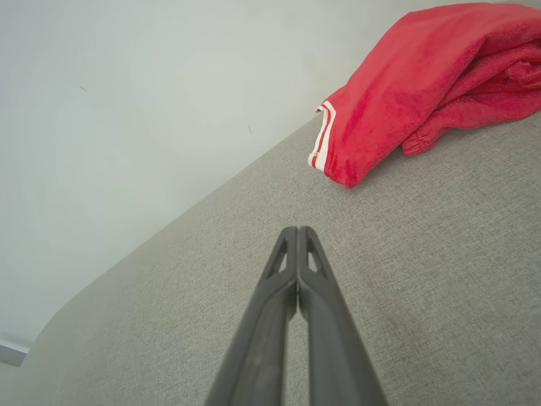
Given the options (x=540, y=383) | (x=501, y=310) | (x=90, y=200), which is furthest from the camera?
(x=90, y=200)

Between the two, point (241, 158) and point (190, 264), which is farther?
point (241, 158)

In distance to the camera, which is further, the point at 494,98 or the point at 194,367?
the point at 194,367

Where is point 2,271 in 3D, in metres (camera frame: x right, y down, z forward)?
(-0.662, 0.171, 0.771)

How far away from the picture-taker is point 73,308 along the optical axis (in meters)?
0.547

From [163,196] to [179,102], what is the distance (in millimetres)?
215

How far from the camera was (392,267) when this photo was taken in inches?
7.04

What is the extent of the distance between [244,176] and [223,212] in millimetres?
69

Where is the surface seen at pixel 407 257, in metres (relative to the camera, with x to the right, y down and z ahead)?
(0.088, 0.035, 0.176)

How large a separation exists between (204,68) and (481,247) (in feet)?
1.633

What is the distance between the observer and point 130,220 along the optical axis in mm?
693

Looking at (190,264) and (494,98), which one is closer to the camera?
(494,98)

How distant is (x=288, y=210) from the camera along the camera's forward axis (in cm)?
28.1

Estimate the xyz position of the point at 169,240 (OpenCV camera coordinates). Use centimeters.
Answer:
(-14.2, 5.4, 42.9)

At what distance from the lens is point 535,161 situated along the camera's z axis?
161 millimetres

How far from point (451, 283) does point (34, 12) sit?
0.633 m

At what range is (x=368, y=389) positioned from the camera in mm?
50

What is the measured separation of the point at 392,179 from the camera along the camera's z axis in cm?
22.1

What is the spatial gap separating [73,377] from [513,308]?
17.50 inches

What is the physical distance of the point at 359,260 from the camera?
197 millimetres

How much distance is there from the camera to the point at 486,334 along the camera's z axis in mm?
129

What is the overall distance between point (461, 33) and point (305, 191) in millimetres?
181

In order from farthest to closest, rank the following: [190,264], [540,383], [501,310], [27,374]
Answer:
[27,374], [190,264], [501,310], [540,383]
